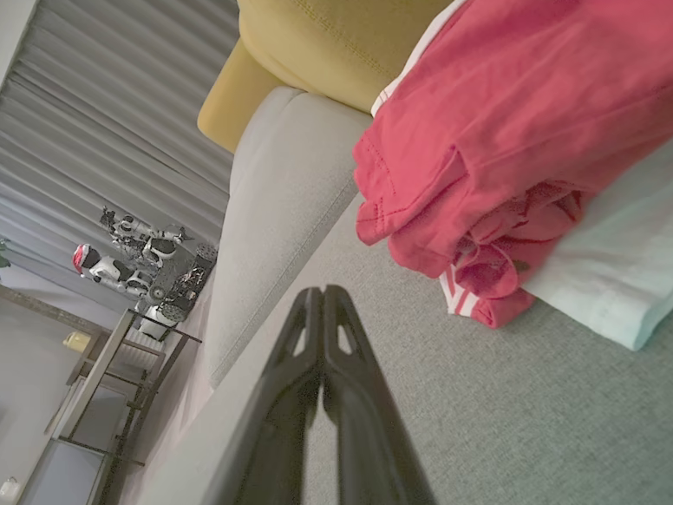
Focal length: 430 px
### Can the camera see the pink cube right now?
no

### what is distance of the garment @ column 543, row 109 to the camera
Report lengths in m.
approx. 0.14 m

